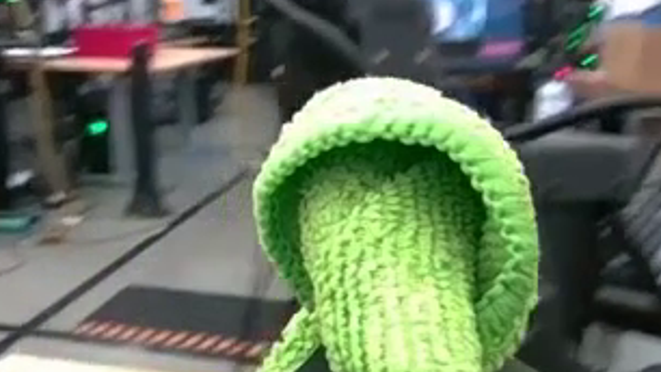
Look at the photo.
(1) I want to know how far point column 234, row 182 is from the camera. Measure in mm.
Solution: Looks like 4686 mm.
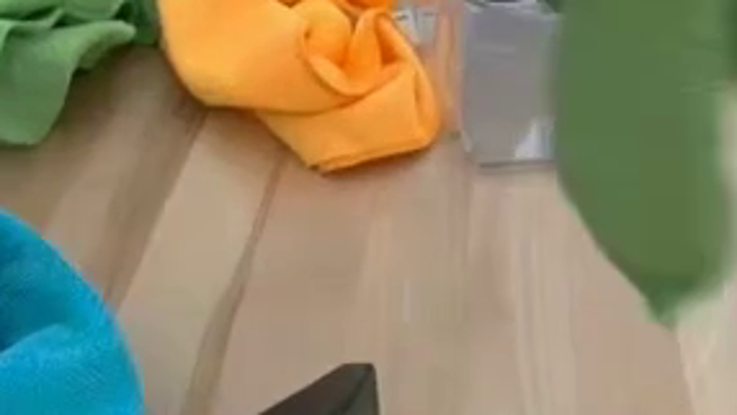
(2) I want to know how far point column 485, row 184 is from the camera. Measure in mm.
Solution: Looks like 413 mm.
